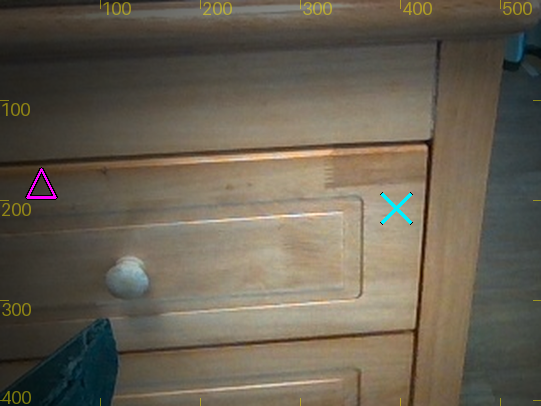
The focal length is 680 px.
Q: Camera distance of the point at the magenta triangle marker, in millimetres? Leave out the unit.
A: 399
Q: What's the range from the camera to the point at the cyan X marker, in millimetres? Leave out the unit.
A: 413
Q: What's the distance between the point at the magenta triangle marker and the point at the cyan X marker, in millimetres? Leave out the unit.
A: 208
